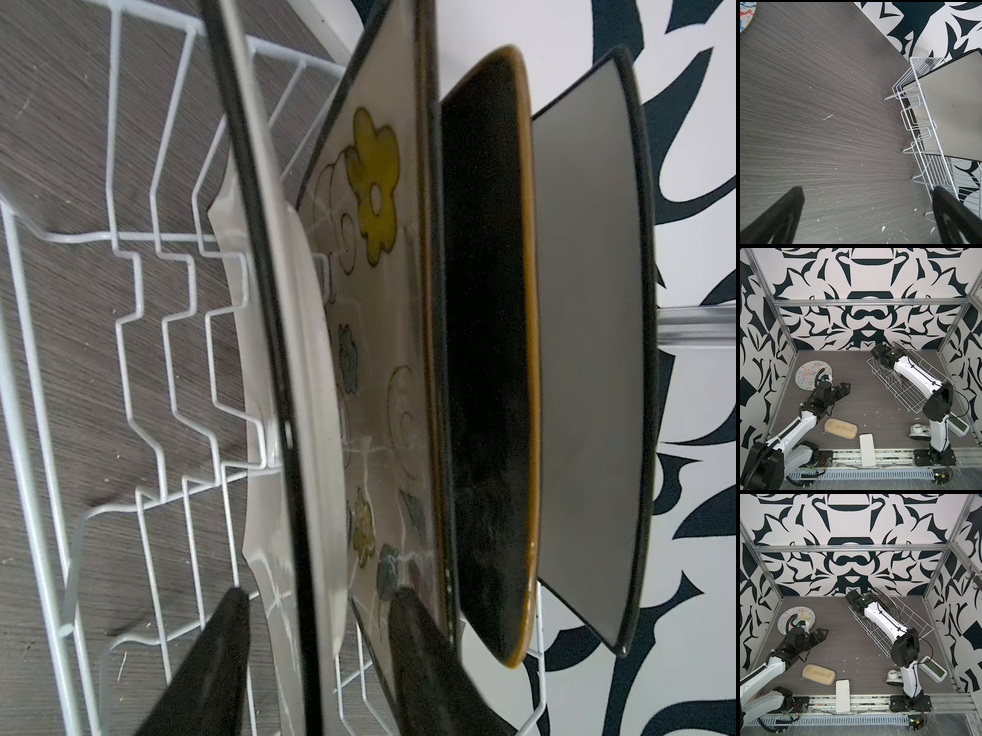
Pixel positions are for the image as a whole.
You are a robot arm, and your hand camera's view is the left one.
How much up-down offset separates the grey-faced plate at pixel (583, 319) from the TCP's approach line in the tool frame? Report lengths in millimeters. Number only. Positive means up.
29
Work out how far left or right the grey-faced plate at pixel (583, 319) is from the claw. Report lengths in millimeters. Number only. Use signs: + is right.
111
